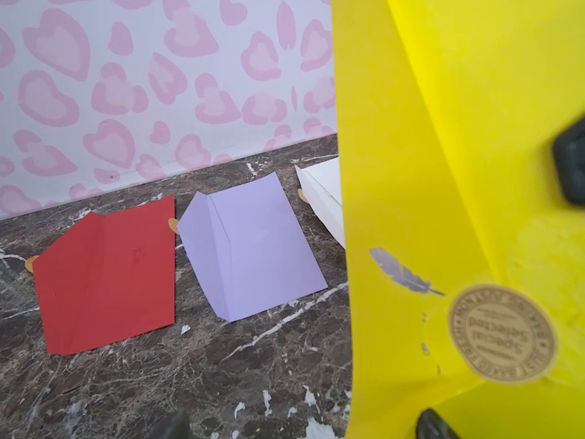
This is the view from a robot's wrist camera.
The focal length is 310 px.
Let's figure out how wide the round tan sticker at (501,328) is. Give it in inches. 0.8 in
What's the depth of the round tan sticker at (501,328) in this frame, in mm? 80 mm
